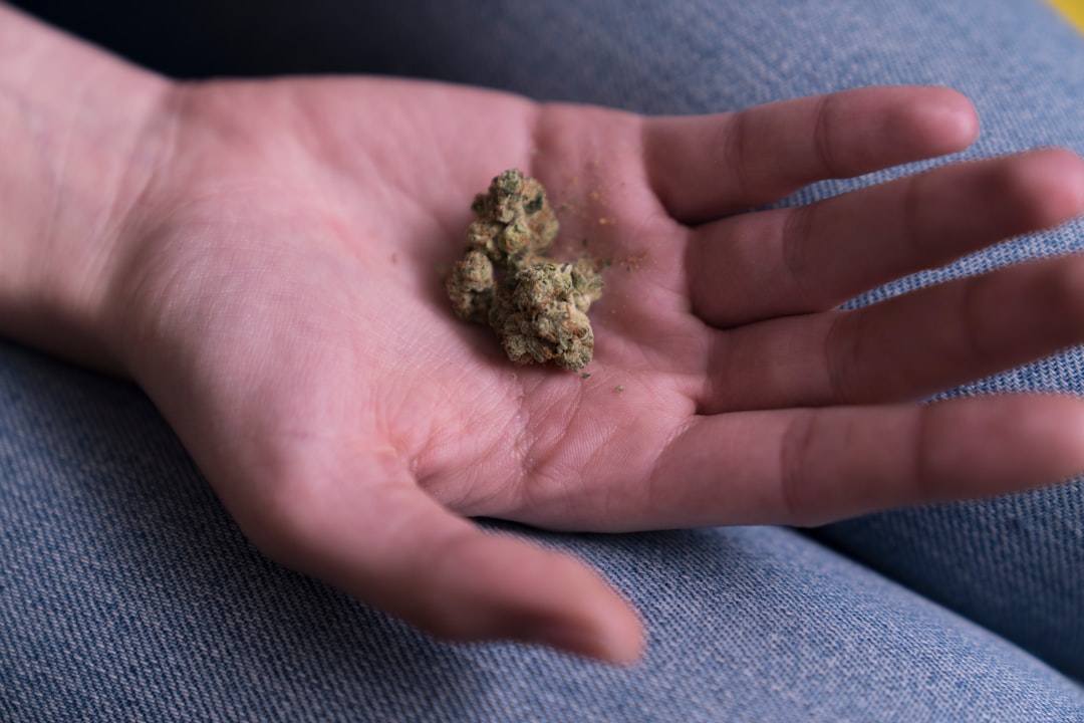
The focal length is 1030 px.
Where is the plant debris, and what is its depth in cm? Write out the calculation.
Location: (524, 277)
Edge pixels: (489, 187), (565, 369)
Apparent size = sqrt((565 - 489)^2 + (369 - 187)^2) = 197 px
Actual size ≈ 3.3 cm
Distance from the camera = focal length * actual size / apparent size = 1030 * 3.3 / 197 = 17.3 cm
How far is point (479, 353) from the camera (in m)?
0.171
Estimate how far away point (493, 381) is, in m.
0.167
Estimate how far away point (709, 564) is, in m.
0.164
